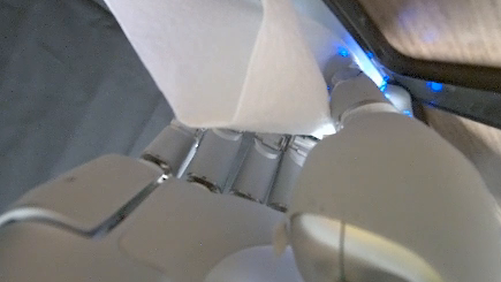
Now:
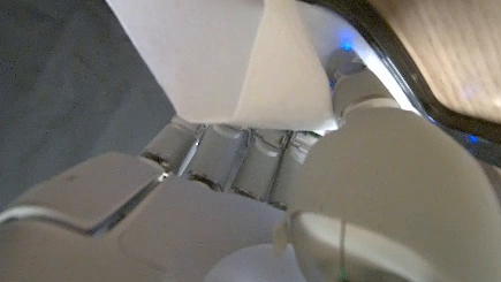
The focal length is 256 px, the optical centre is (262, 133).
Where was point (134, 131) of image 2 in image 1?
[112, 122]
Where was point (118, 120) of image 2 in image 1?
[93, 111]
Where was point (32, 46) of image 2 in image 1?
out of view
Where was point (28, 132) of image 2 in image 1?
out of view
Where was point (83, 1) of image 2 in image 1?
out of view
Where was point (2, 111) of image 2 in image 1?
out of view
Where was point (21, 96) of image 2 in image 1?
out of view
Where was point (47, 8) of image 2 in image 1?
out of view
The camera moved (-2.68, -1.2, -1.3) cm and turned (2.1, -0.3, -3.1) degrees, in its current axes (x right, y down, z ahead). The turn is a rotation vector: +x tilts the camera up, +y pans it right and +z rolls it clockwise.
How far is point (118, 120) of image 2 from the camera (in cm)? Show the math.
Match in image 1: (93, 111)
Lens distortion: small
With the camera's turn undone = (93, 111) rotated by (-2.1, 0.3, 3.1) degrees = (97, 111)
Parallax in x = 97 - 118 = -21 px
Pixels from centre = 97 - 262 = -165 px
Depth = (focal length * move right - pixels from centre * move ahead) / parallax = (256 * (-2.68) - (-165) * (-1.3)) / (-21) = (-686.08 - 214.5) / (-21) = -900.58 / (-21) = 42.9 cm
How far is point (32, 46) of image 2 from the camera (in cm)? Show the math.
Match in image 1: out of view, so can't triangulate
Depth by eye ~ 36.7 cm
